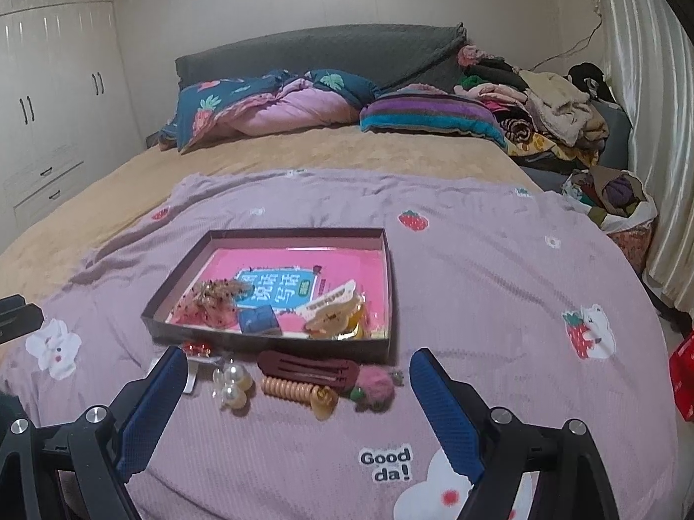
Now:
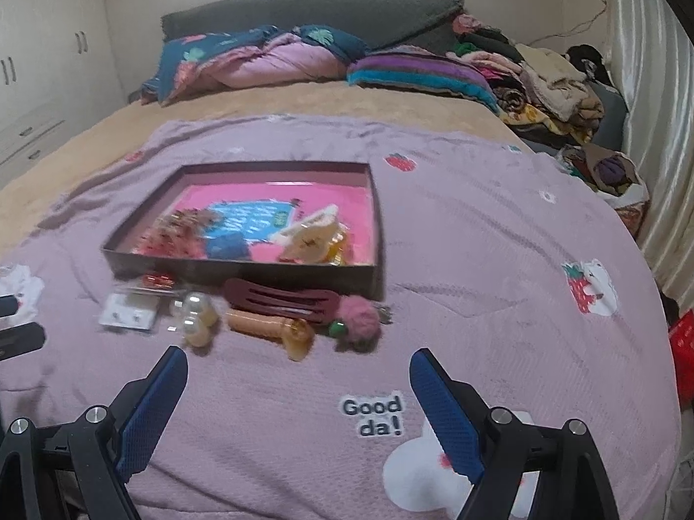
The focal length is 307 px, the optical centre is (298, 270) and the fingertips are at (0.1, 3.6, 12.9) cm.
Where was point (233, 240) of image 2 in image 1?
[263, 313]
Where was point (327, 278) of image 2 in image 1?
[347, 347]
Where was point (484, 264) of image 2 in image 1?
[488, 323]
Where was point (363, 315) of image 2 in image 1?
[378, 384]
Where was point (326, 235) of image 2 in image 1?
[347, 309]
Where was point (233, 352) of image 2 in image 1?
[268, 413]
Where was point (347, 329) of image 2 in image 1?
[365, 394]
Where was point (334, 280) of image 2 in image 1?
[353, 348]
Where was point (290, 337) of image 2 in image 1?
[317, 401]
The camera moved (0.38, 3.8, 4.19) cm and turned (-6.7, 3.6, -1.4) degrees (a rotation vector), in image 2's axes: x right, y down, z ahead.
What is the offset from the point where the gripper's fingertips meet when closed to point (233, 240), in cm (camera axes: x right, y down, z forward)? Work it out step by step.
Same point in image 1: (263, 313)
Lens distortion: small
With the camera's turn undone = (263, 313) rotated by (6.7, -3.6, 1.4) degrees = (243, 276)
Parallax in y = 276 - 240 = 36 px
Pixels from centre = 276 - 270 = 6 px
Depth = (focal length × move down - pixels from centre × move ahead) / parallax = (307 × 3.8 - 6 × 4.19) / 36 = (1166.6 - 25.14) / 36 = 1141.46 / 36 = 31.7 cm
Right of the camera ≈ -6.9 cm
Down from the camera ≈ -3.1 cm
Offset = (right, down, depth) - fingertips = (-6.9, -3.1, 31.7) - (0.1, 3.6, 12.9) = (-7.0, -6.7, 18.8) cm
Between the fingers? no
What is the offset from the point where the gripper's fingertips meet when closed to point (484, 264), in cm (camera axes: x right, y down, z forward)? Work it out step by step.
Same point in image 1: (488, 323)
Lens distortion: too large to triangulate
Depth ≈ 29.1 cm
Right of the camera ≈ 20.3 cm
Down from the camera ≈ -0.6 cm
Offset = (right, down, depth) - fingertips = (20.3, -0.6, 29.1) - (0.1, 3.6, 12.9) = (20.2, -4.2, 16.2) cm
Between the fingers? no
